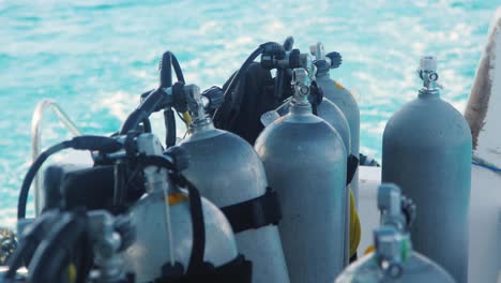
Prompt: Width of the scuba tank at <345, 135> greater than 1 ft? Return a boolean.
Response: false

Prompt: Is the gray tank at <336, 123>'s width under 0.9 ft? Return a boolean.
Response: true

